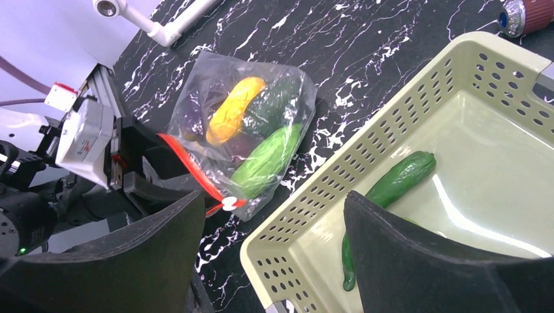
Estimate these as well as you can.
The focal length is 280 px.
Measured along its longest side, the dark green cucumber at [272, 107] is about 3.8 in.
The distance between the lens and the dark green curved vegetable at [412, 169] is 10.8 in.
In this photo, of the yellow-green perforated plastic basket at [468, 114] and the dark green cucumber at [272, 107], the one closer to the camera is the yellow-green perforated plastic basket.
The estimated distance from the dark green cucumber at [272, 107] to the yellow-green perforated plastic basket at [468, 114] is 8.6 in.
